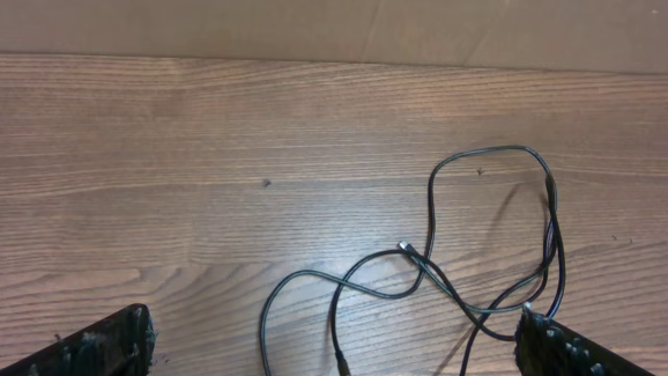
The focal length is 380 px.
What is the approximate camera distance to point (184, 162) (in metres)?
0.426

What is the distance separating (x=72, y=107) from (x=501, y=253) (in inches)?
20.64

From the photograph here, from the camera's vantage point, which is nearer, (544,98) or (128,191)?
(128,191)

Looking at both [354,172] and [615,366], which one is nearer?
[615,366]

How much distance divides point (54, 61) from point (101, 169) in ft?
0.499

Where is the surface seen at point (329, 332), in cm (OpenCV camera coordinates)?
(-0.4, 15.0, 38.6)

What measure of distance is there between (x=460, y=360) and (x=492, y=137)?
0.280 metres

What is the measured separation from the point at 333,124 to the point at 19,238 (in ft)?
1.154

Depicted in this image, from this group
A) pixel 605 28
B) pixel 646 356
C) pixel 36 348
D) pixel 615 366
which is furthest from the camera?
pixel 605 28

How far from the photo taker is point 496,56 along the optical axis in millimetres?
508

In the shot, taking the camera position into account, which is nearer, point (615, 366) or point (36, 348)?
point (615, 366)

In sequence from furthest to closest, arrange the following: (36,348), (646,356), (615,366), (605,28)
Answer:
1. (605,28)
2. (646,356)
3. (36,348)
4. (615,366)

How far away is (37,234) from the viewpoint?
1.251ft

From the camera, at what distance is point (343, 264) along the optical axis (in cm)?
41.2

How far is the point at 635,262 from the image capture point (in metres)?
0.460

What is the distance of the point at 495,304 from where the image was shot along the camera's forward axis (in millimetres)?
419

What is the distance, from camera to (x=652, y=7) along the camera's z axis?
446mm

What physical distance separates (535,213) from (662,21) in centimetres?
29.3

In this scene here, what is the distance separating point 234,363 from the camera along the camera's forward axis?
0.365 m

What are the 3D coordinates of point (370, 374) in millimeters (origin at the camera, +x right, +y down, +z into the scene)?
(37, 190, 378)

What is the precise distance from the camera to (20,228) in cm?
38.1

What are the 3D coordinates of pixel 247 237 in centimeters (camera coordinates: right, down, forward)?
(-9.3, 5.4, 40.8)

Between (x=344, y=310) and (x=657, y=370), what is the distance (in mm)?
370
